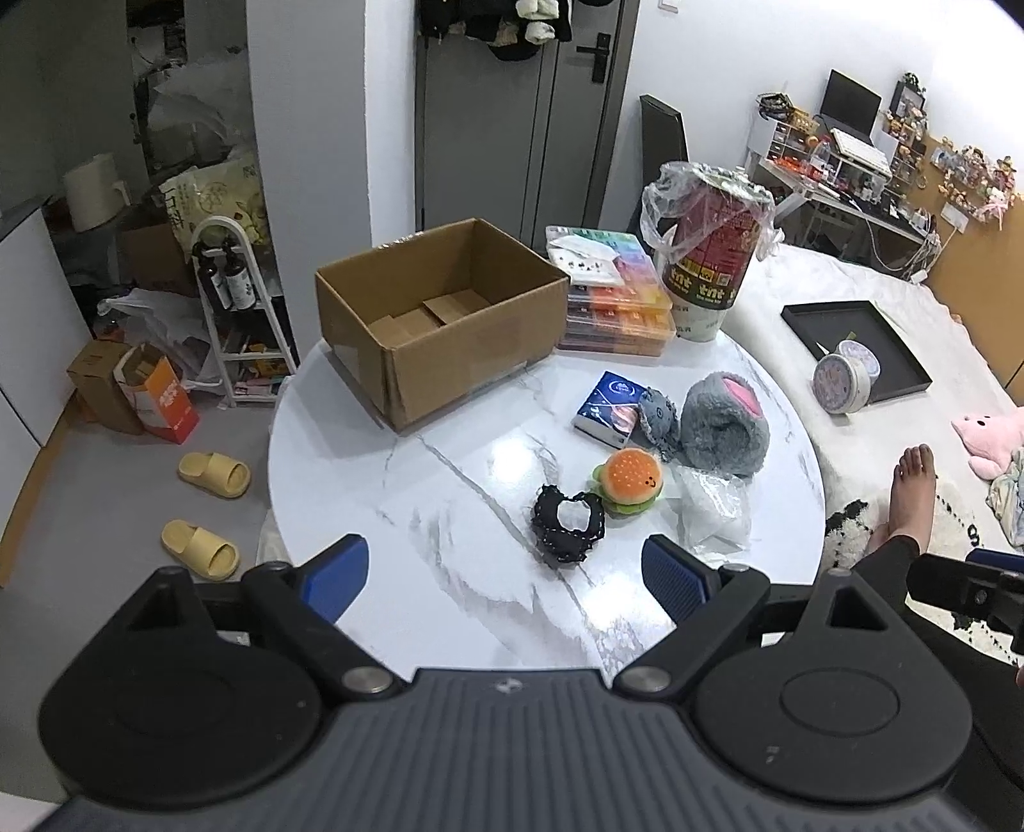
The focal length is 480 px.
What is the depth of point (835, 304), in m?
1.147
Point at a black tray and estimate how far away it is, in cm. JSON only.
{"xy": [833, 322], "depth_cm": 111.1}
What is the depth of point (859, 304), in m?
1.164
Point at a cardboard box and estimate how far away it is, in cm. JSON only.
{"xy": [428, 316], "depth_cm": 53.3}
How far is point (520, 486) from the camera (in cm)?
40.0
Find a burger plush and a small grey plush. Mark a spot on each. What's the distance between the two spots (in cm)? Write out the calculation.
Burger plush: at (631, 480), depth ≈ 37.3 cm
Small grey plush: at (723, 425), depth ≈ 40.0 cm
Difference in the image plane ≈ 10.6 cm
Depth difference = 40.0 − 37.3 = 2.7 cm
Straight-line distance = √(difference in the image plane² + depth difference²) = √(10.6² + 2.7²) = 10.9 cm
